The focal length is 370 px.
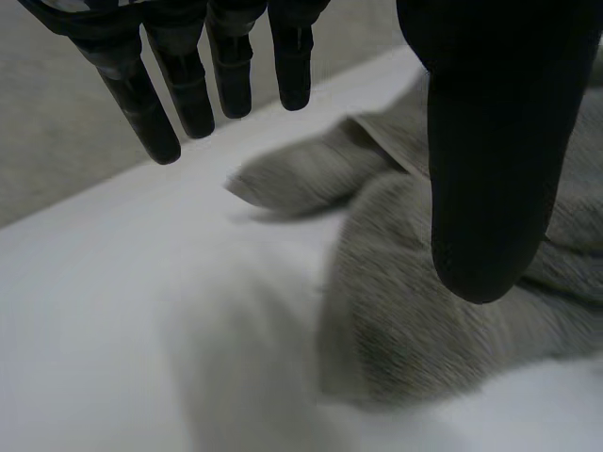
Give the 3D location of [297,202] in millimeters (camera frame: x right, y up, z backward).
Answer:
(-4, 22, -307)

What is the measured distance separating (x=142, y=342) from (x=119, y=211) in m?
0.29

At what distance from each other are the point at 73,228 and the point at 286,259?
1.164 feet

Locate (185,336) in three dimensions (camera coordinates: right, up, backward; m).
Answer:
(-0.077, -0.070, -0.241)

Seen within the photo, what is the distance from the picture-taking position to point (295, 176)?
299mm

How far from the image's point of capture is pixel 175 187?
1.624 ft

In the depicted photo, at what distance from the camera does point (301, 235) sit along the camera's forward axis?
0.979 ft

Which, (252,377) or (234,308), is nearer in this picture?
(252,377)

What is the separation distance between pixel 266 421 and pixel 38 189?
61.3cm

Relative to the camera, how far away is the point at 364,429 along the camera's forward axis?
16.4 centimetres

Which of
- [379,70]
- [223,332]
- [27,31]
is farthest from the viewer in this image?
[379,70]

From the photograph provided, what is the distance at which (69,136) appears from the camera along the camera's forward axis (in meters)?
0.60

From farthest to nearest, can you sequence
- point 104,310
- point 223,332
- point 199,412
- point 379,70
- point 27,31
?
point 379,70 → point 27,31 → point 104,310 → point 223,332 → point 199,412

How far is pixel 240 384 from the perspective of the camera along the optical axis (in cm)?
20.0

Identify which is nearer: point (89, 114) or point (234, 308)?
point (234, 308)

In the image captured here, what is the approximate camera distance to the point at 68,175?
61.6 centimetres

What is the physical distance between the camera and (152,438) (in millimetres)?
184

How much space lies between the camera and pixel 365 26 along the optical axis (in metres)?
0.82

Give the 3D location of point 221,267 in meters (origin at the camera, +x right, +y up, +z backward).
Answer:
(-0.064, -0.031, -0.296)

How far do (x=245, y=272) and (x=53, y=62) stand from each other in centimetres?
52.1

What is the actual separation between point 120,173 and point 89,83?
0.15 m

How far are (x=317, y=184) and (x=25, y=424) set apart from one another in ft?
0.81

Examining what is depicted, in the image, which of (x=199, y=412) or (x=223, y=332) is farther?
(x=223, y=332)
